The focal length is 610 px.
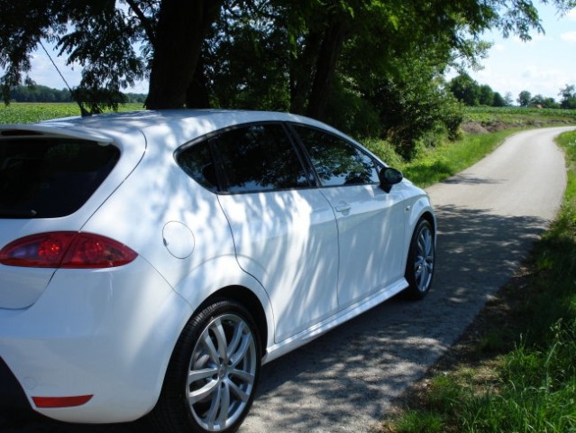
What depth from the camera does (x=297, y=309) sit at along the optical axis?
12.6 ft

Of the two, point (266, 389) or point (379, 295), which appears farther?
point (379, 295)

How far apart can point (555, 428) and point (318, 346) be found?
6.74 feet

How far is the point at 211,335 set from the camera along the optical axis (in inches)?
126

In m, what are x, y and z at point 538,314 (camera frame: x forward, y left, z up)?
(4.91, -2.03, -0.79)

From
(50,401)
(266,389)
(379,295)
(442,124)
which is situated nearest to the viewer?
(50,401)

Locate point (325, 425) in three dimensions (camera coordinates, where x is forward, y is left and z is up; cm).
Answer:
(349, -22, -120)

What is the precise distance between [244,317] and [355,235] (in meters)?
1.38

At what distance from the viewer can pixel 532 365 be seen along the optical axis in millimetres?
3947

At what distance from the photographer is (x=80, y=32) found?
9414 mm

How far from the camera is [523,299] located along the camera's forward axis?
5879mm

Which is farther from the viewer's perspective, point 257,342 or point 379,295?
point 379,295

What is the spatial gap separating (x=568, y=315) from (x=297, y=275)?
2.39m

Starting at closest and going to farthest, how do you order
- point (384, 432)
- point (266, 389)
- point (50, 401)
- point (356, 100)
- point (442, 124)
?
point (50, 401)
point (384, 432)
point (266, 389)
point (356, 100)
point (442, 124)

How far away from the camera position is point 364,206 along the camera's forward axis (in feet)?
15.3

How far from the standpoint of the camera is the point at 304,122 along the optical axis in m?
4.52

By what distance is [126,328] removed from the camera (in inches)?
106

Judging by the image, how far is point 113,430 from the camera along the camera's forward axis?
340 centimetres

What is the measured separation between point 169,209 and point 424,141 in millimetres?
26871

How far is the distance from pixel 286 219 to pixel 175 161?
0.85 meters

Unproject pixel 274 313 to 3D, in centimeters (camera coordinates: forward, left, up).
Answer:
(362, 8, -58)

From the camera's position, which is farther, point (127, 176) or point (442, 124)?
point (442, 124)

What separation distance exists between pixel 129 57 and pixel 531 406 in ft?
28.4
